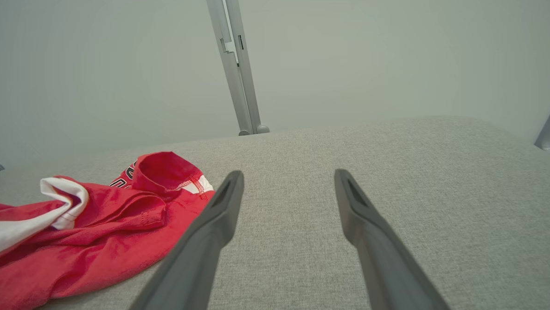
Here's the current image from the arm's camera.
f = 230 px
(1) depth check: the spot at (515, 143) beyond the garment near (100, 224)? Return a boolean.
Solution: True
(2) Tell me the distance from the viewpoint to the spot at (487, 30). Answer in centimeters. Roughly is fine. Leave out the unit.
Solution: 56
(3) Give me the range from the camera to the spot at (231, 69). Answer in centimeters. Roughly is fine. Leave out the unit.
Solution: 64
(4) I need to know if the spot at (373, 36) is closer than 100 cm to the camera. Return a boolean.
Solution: True
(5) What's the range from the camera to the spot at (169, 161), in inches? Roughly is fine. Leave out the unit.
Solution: 11
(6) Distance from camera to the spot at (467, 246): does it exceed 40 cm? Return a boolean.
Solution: False
